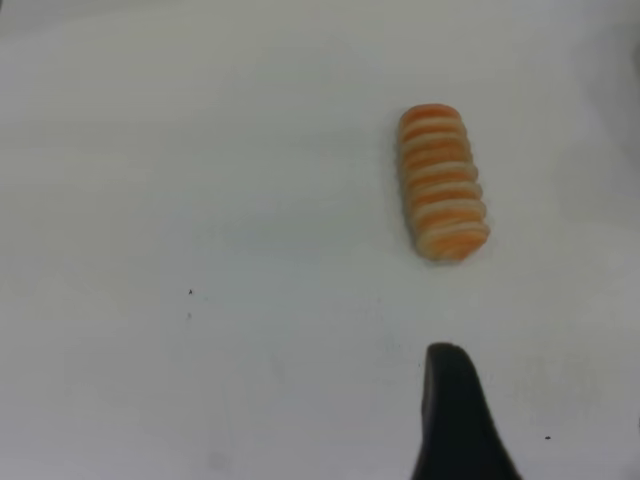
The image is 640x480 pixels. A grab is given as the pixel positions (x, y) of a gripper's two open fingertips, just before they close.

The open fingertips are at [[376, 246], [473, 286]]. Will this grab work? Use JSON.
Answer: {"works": false, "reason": "slips"}

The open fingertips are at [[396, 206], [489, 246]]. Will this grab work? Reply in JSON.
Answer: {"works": true}

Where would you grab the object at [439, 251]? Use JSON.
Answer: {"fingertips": [[391, 188], [483, 183]]}

